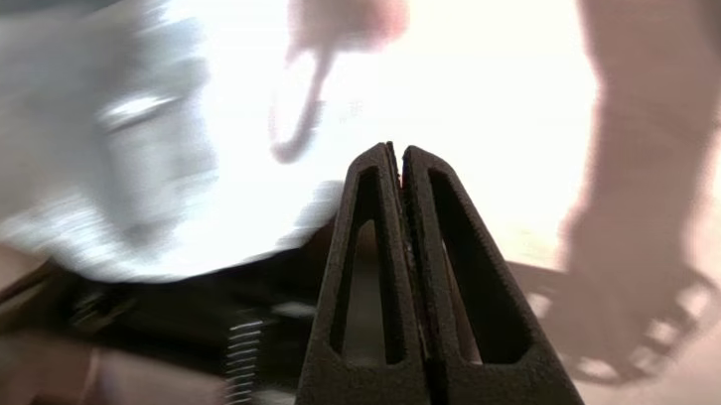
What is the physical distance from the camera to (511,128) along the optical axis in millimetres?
552

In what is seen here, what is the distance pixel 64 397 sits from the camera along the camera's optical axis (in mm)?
497

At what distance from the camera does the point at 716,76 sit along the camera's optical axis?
0.483 metres

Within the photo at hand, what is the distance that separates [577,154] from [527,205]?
73 mm

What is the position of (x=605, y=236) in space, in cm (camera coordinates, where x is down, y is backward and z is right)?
(3.2, -61.1, 23.3)

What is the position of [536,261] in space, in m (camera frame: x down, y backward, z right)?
(0.059, -0.652, 0.179)

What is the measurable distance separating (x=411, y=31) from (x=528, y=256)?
0.270m

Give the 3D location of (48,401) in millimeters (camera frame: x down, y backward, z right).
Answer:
(160, -509, -251)

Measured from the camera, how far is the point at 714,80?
1.594 ft

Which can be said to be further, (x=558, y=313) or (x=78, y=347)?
(x=558, y=313)

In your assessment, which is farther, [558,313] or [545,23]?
[558,313]

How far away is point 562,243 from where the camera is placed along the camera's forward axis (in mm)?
628

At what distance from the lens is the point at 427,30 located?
0.506 metres

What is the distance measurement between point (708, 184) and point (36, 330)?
0.548 m

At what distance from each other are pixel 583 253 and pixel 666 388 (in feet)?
0.780

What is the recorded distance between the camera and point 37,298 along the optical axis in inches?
18.67

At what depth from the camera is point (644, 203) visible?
0.576m

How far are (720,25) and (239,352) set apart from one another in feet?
1.348

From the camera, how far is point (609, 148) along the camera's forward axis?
0.544 metres

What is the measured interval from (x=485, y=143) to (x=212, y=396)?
1.018ft
